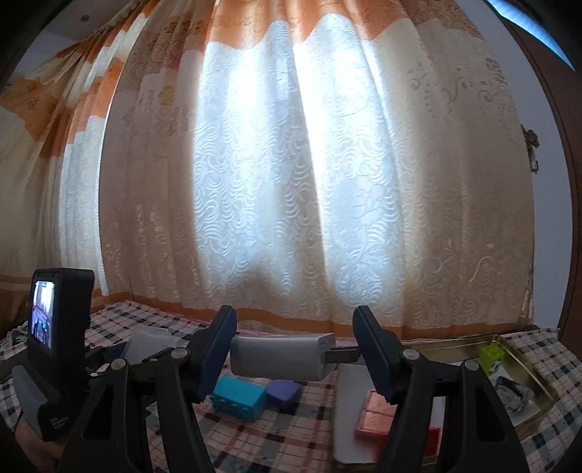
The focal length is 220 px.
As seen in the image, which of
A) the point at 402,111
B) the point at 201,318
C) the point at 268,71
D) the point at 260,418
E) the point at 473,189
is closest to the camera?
the point at 260,418

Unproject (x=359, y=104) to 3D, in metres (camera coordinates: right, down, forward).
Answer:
(0.115, -0.258, 0.321)

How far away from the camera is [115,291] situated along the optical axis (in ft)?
1.800

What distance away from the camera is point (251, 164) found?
16.82 inches

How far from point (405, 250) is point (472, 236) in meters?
0.135

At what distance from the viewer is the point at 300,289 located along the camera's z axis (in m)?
0.407

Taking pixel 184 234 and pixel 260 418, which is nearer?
pixel 260 418

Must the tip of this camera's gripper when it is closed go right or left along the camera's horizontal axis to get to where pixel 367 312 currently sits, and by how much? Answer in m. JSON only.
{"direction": "right", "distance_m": 0.034}

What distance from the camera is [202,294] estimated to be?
469 mm

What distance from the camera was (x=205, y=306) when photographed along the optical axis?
0.473 m

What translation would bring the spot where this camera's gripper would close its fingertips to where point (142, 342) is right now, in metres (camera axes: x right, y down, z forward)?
(-0.165, 0.062, 0.057)

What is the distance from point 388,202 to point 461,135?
0.201 metres

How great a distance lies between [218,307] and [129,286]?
0.360m

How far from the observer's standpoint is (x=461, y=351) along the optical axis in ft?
0.842

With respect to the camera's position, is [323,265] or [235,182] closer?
[323,265]

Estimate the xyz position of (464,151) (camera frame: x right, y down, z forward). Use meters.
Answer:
(0.302, -0.175, 0.280)

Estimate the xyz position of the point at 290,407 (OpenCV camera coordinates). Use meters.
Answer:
(-0.005, 0.198, 0.234)

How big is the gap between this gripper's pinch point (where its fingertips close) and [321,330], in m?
0.318

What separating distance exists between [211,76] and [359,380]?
0.655 m

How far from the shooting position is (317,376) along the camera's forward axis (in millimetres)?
89

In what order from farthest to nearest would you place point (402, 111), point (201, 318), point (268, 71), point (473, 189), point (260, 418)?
1. point (201, 318)
2. point (268, 71)
3. point (402, 111)
4. point (473, 189)
5. point (260, 418)

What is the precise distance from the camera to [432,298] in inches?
13.70

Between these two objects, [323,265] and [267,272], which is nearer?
[323,265]

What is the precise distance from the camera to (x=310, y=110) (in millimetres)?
349

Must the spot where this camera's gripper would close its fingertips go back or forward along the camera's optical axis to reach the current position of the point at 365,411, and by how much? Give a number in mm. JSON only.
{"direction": "forward", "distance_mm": 63}

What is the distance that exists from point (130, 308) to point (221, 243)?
372 millimetres

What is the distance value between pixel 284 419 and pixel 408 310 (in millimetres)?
293
